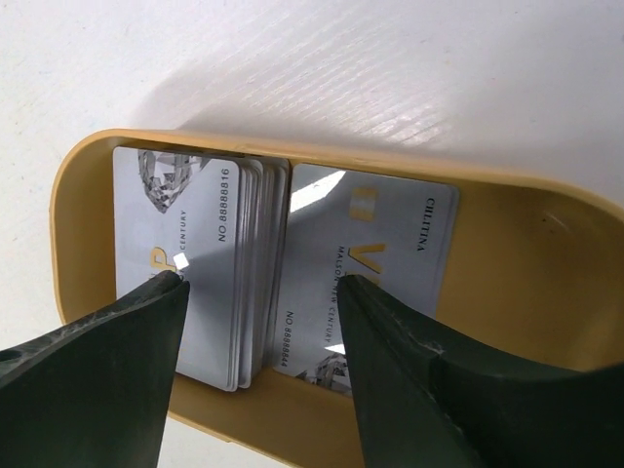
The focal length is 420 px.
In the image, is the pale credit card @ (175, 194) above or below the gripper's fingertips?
The pale credit card @ (175, 194) appears above the gripper's fingertips in the image.

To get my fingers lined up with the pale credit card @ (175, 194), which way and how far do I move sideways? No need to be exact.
With respect to the gripper tips, the lateral displacement of the pale credit card @ (175, 194) is 3 cm to the left.

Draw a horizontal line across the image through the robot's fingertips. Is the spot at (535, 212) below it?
No.

